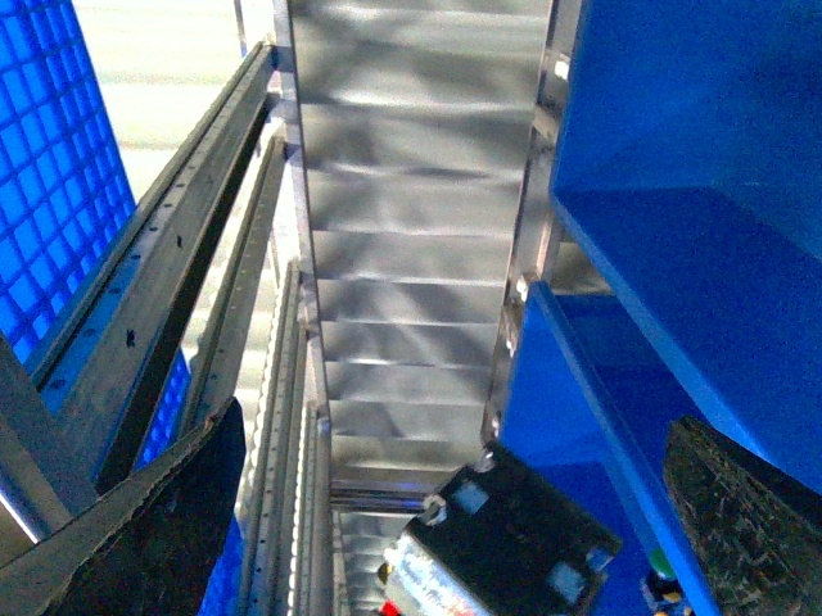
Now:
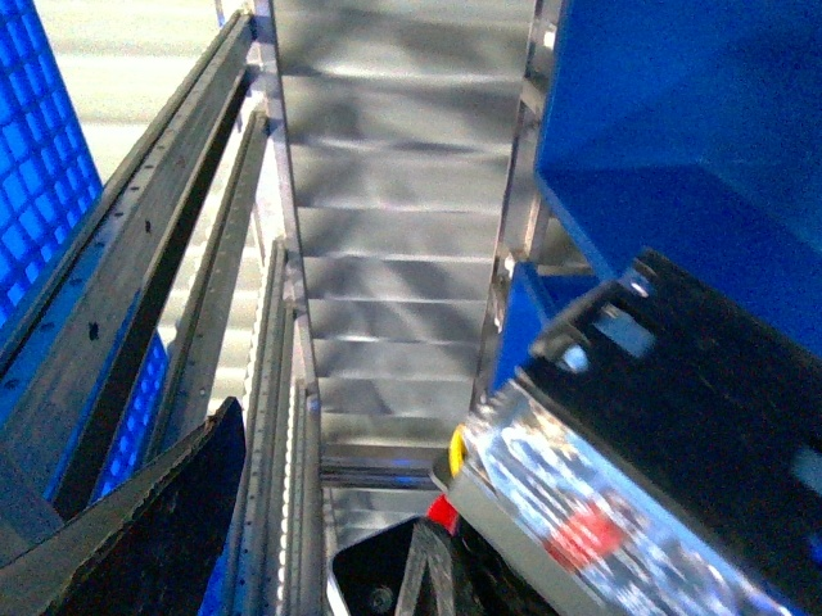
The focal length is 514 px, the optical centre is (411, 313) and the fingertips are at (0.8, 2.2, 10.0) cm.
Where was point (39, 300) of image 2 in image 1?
[80, 308]
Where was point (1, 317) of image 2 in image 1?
[45, 325]
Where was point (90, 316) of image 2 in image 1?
[128, 323]
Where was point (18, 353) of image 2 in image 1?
[62, 357]
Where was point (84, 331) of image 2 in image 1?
[122, 337]
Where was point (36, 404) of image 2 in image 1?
[80, 404]
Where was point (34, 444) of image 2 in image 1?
[76, 444]
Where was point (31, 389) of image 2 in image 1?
[75, 389]
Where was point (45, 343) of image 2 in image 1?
[87, 347]
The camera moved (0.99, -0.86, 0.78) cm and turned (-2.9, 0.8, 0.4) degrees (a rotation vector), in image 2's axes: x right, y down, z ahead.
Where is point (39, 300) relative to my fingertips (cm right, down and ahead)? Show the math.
Match in image 1: (80, 308)
Lens distortion: small
Corrected for the turn = (80, 308) rotated by (2.9, -0.8, -0.4) degrees = (69, 284)
Disparity in x = 69 - 39 = 30 px
Pixels from centre = 69 - 411 = -342 px
Depth = (focal length * move right - pixels from centre * move ahead) / disparity = (514 * 0.99 - (-342) * 0.78) / 30 = (508.86 - (-266.76)) / 30 = 775.62 / 30 = 25.9 cm
Right of the camera ≈ -19.0 cm
Down from the camera ≈ -0.6 cm
Offset = (right, down, depth) - fingertips = (-19.0, -0.6, 25.9) - (0.8, 2.2, 10.0) = (-19.8, -2.8, 15.9) cm
Would closing now pinch that exact spot? no
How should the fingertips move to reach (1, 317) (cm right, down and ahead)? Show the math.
Match in image 1: (45, 325)
Lens distortion: small
Corrected for the turn = (45, 325) rotated by (2.9, -0.8, -0.4) degrees = (34, 302)
Disparity in x = 34 - 1 = 33 px
Pixels from centre = 34 - 411 = -377 px
Depth = (focal length * move right - pixels from centre * move ahead) / disparity = (514 * 0.99 - (-377) * 0.78) / 33 = (508.86 - (-294.06)) / 33 = 802.92 / 33 = 24.3 cm
Right of the camera ≈ -19.6 cm
Down from the camera ≈ 0.2 cm
Offset = (right, down, depth) - fingertips = (-19.6, 0.2, 24.3) - (0.8, 2.2, 10.0) = (-20.4, -2.0, 14.3) cm
Would closing now pinch that exact spot? no
